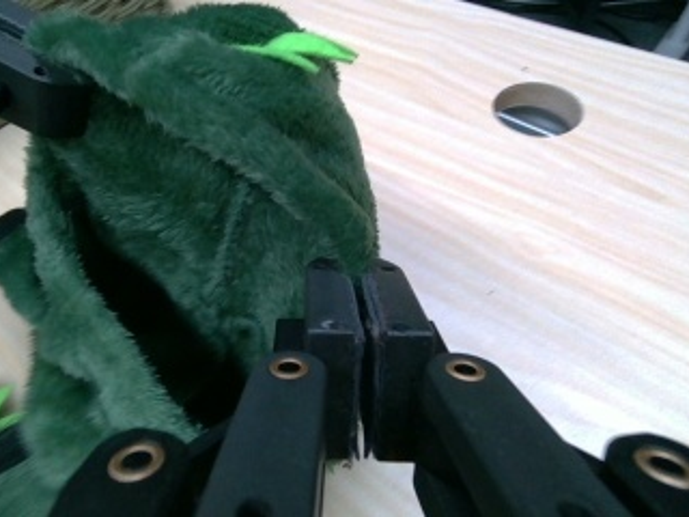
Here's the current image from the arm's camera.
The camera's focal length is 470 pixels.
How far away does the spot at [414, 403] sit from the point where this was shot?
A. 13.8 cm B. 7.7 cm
B
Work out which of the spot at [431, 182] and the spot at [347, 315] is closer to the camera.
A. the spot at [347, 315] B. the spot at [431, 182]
A
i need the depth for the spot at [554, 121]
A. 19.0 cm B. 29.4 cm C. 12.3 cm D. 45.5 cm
B
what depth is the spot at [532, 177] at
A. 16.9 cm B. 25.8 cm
B
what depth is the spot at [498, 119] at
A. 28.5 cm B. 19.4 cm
A
